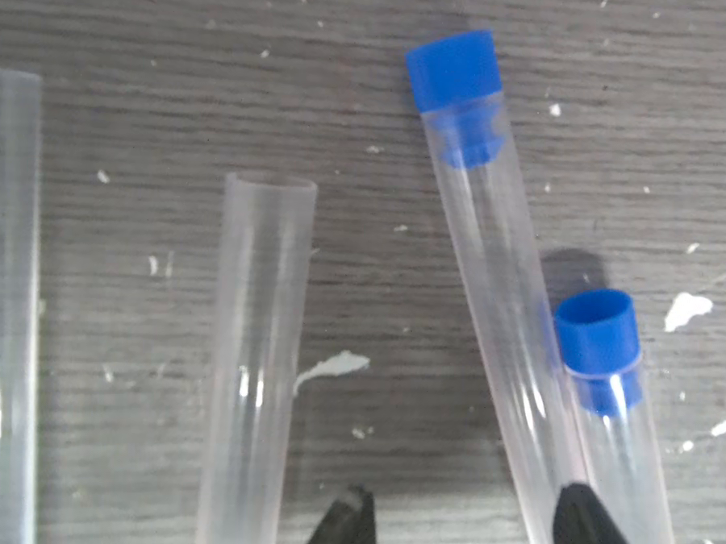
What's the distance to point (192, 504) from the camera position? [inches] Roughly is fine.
Around 5 in.
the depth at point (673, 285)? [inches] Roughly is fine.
Around 4 in.
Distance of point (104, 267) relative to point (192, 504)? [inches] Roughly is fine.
Around 2 in.
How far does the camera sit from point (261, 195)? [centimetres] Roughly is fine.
Around 11 cm.
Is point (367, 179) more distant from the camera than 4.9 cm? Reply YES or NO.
YES.
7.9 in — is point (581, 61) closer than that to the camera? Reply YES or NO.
YES.
